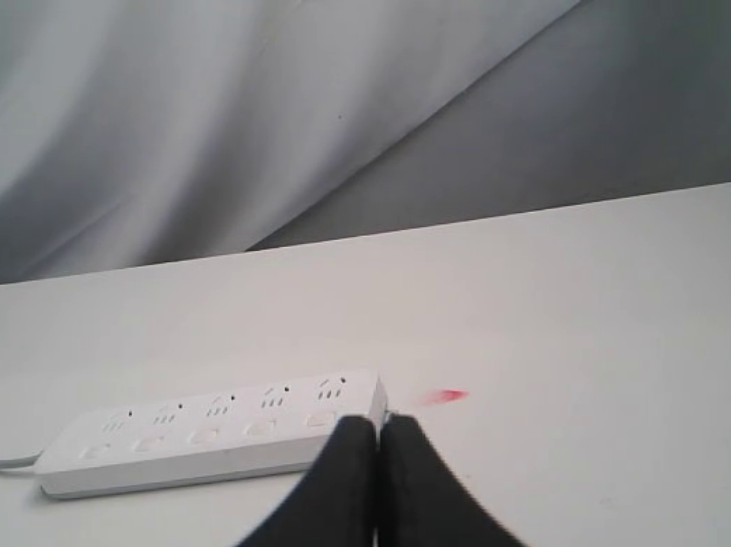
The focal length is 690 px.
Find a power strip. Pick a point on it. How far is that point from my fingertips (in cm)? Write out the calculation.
Where the fingertips would meet: at (376, 501), depth: about 12.0 cm
Power strip: at (202, 438), depth: about 45.0 cm
Forward = object depth - fingertip depth = 45.0 - 12.0 = 33.0 cm
Right of the fingertips: about -10.9 cm
Down from the fingertips: about 5.1 cm
Total distance = sqrt(forward^2 + right^2 + down^2) = sqrt(33.0^2 + (-10.9)^2 + 5.1^2) = 35.1 cm
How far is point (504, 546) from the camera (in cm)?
7.6
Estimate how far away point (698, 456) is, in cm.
35.3
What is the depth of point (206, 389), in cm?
55.7
